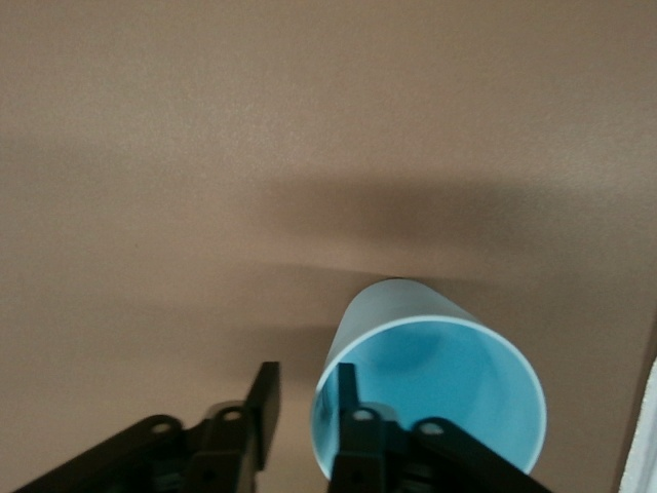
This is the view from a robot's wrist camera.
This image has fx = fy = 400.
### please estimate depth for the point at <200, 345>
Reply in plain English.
Close to 8.3 in.

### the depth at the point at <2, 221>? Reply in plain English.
Maybe 7.9 in.

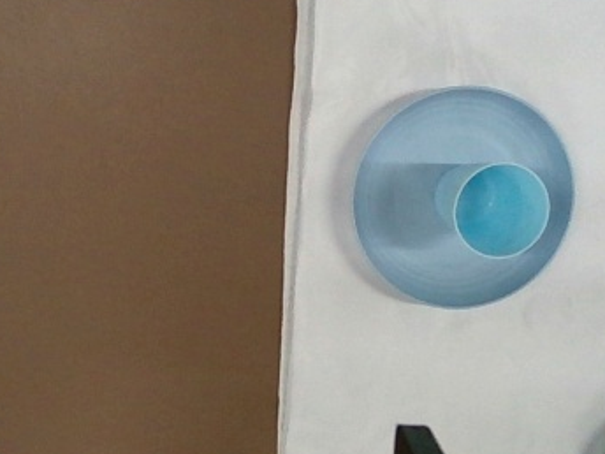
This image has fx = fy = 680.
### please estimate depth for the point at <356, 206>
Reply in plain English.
Close to 24.4 in.

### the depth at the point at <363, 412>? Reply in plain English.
Maybe 26.1 in.

